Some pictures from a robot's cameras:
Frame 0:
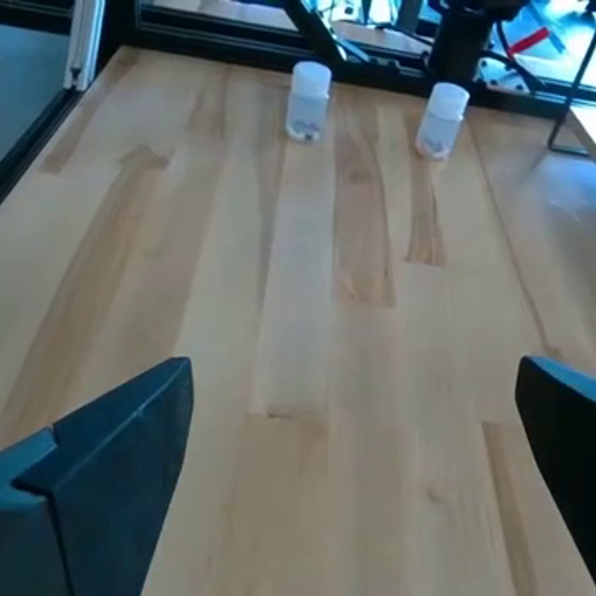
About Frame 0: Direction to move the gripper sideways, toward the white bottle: right.
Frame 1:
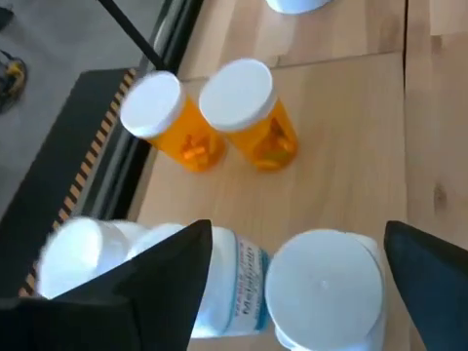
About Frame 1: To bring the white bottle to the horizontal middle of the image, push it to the left.
